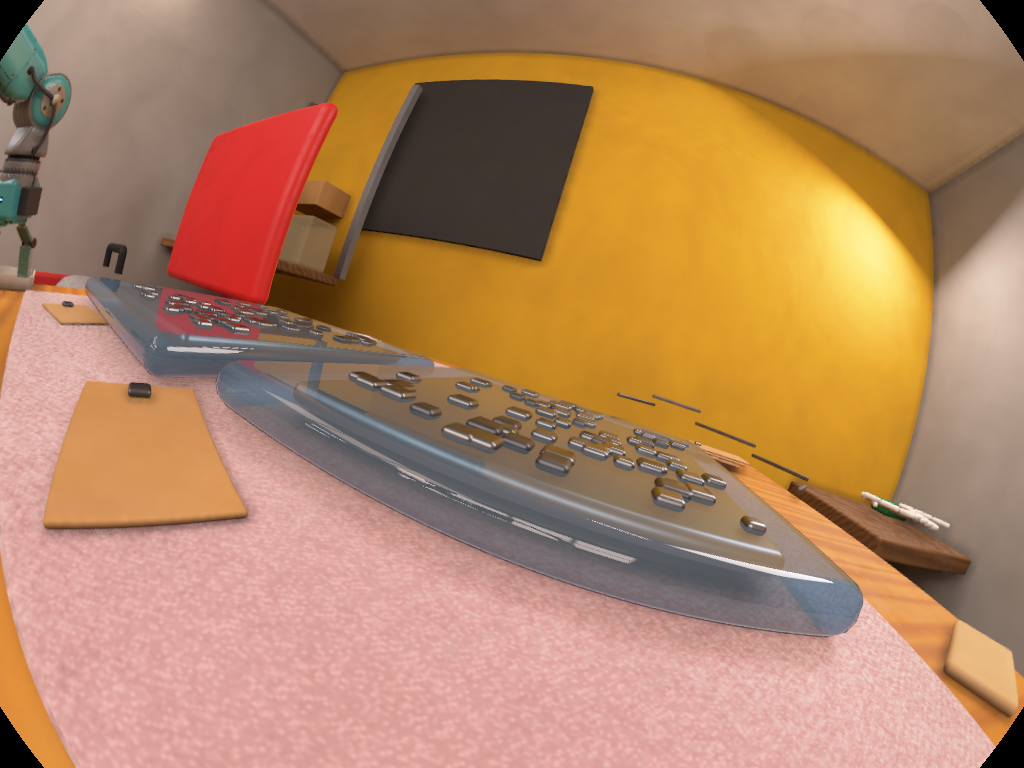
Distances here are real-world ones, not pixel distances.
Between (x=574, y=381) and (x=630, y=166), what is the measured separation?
35.51 inches

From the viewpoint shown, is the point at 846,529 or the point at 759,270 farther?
the point at 759,270

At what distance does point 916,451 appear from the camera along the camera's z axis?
86.3 centimetres

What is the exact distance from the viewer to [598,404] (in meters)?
1.299

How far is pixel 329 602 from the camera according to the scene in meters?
0.093

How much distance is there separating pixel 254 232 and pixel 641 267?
1263 millimetres

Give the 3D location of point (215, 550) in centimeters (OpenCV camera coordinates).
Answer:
(-10.3, 5.8, 8.8)

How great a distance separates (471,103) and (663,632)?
6.265ft

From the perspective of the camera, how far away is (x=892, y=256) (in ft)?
3.014

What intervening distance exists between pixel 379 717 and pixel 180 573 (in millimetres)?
76

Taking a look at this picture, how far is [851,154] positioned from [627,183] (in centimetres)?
122.9

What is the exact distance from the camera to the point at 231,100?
3.496 ft

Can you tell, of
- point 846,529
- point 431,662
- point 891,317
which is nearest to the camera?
point 431,662

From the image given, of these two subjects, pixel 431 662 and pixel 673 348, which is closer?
pixel 431 662

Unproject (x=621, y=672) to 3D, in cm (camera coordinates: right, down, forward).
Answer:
(3.8, 9.9, 9.4)

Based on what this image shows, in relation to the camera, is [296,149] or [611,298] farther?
[611,298]

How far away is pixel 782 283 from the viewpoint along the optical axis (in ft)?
3.601

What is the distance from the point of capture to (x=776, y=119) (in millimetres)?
1033

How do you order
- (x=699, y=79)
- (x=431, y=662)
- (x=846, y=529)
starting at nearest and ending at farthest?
(x=431, y=662) → (x=846, y=529) → (x=699, y=79)

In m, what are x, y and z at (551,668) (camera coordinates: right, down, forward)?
(0.013, 0.092, 0.093)

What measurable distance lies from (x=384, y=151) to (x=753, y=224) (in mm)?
1621

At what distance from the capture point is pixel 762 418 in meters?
1.139

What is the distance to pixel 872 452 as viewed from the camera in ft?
3.243
